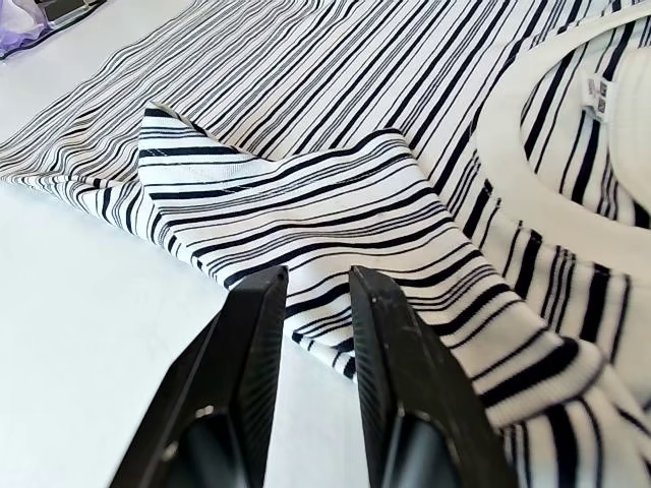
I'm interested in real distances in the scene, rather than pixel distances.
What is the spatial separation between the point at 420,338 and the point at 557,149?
0.471ft

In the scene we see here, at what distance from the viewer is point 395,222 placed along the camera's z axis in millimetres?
145

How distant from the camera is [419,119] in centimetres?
18.5

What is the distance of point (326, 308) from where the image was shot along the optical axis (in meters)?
0.121

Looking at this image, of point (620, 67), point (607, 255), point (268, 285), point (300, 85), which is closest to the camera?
point (268, 285)

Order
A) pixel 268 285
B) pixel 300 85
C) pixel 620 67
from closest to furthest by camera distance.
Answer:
pixel 268 285
pixel 620 67
pixel 300 85

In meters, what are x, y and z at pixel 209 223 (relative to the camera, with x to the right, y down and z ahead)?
(-0.064, -0.021, 0.165)

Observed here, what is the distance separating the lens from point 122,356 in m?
0.147

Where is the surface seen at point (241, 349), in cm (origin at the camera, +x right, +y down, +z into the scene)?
(-1.7, 1.7, 6.1)

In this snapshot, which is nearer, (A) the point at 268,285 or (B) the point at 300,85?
(A) the point at 268,285

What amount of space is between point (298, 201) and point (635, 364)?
0.146 m

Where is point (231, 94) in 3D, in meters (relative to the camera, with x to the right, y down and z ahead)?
(-0.079, -0.137, 0.253)

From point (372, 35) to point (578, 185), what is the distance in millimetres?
206

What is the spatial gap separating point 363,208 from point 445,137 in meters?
0.067

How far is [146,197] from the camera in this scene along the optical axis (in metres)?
0.181

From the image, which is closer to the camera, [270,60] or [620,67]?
[620,67]

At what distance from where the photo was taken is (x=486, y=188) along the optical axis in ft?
0.487

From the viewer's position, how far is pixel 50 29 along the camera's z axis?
526 mm

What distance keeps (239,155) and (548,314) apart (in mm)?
166

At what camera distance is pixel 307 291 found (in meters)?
0.126

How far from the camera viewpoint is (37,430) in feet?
0.438

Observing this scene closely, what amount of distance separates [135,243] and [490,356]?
0.188 m

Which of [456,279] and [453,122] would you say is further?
[453,122]
